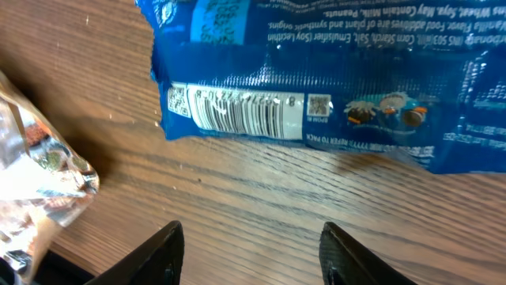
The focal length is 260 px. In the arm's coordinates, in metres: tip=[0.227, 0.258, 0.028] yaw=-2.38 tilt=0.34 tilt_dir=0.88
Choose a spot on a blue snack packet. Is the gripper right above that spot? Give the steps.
Blue snack packet: at (330, 75)
Spot straight below the gripper: (275, 180)
Error right in the picture: about 0.021 m
Error up in the picture: about 0.059 m
Picture right, in the arm's axes = (cos(yaw), sin(yaw)) = (cos(-2.38), sin(-2.38)) = (-0.724, -0.690)
Picture up, in the arm's axes = (-sin(yaw), cos(yaw)) = (0.690, -0.724)
Move = error right * picture right + error up * picture up = 0.021 * (-0.724, -0.690) + 0.059 * (0.690, -0.724) = (0.026, -0.057) m
Target = tip + move = (0.227, 0.258) + (0.026, -0.057) = (0.253, 0.201) m
Length of the move = sqrt(0.026^2 + (-0.057)^2) = 0.063 m
Lined up (within 0.02 m)? 0.063 >= 0.02, so no
